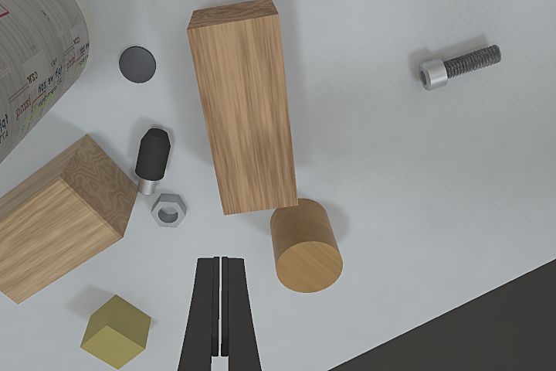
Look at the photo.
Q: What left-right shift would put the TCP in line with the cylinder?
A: The left-right offset of the cylinder with respect to the end effector is 1.8 in to the right.
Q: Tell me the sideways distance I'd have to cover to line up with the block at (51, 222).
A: To line the gripper up with the block at (51, 222), it needs to move 3.5 in to the left.
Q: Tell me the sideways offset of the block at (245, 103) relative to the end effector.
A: The lateral move that lines the hand up with the block at (245, 103) is 0.4 in to the right.
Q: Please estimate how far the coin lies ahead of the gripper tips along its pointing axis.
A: To be level with the coin, the gripper must still advance 5.3 in.
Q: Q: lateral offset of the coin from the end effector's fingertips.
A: Taken left-right from the claw, the coin is located 1.8 in to the left.
